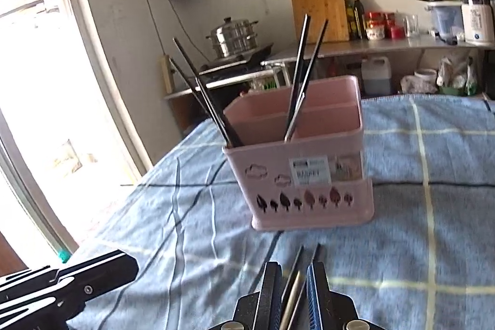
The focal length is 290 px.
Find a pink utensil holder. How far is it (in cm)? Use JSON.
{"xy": [305, 182], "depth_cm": 30.4}
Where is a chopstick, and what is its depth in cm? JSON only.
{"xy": [289, 131], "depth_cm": 27.0}
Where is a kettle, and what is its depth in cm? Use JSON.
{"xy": [479, 26], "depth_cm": 84.8}
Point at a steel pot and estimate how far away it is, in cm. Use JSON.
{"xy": [231, 39], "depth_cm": 136.2}
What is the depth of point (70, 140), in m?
3.182
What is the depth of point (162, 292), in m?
0.297
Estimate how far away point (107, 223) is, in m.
0.460
